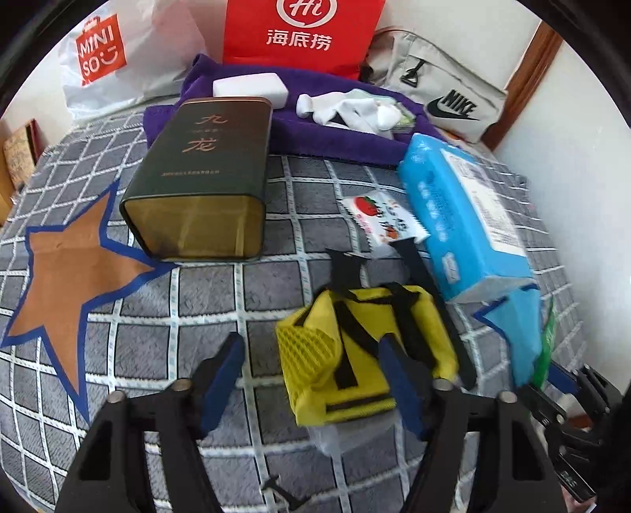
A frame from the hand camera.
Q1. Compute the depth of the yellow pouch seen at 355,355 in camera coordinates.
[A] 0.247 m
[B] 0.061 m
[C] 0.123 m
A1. C

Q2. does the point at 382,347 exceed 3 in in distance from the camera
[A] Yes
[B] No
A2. A

